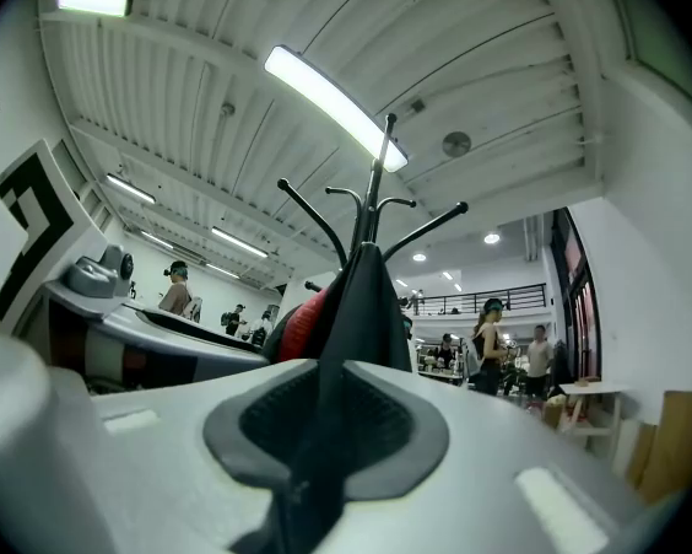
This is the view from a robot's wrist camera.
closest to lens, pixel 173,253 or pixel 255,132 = pixel 255,132
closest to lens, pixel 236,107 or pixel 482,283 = pixel 236,107
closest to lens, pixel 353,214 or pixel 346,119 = pixel 346,119
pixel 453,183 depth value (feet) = 5.3
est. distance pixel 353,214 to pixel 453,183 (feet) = 4.1
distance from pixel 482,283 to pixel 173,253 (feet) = 27.8
